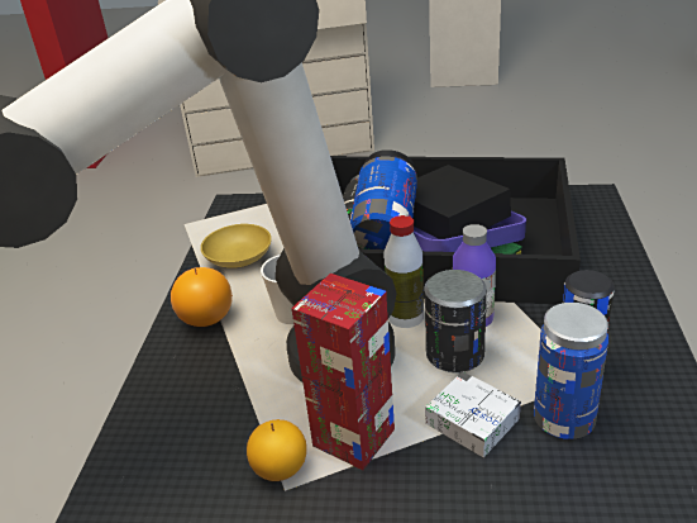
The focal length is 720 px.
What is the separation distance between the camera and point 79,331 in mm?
2180

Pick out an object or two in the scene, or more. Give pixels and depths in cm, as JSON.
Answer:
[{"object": "bottle", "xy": [405, 272], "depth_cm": 92.7}, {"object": "bowl", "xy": [235, 245], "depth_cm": 117.9}, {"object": "can", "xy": [456, 321], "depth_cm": 84.8}, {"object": "box", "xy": [345, 367], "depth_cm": 70.8}]

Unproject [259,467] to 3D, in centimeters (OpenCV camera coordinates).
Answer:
(-9.2, 21.4, 75.5)

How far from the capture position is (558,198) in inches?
46.29

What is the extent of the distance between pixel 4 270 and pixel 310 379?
2087mm

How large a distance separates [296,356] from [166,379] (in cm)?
17.7

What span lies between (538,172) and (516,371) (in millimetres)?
434

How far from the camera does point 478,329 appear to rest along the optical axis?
2.845 feet

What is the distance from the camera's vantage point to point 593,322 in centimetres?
73.7

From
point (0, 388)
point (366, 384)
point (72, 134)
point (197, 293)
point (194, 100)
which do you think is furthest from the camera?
point (194, 100)

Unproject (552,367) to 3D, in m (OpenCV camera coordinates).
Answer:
(0.211, 0.110, 0.750)

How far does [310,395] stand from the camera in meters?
0.768

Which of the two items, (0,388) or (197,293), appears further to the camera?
(0,388)

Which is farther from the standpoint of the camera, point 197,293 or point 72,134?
point 197,293

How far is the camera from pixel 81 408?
190.6 cm

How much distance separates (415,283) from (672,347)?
33.0 centimetres

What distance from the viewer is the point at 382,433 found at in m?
0.803

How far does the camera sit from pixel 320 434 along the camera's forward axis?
31.36 inches
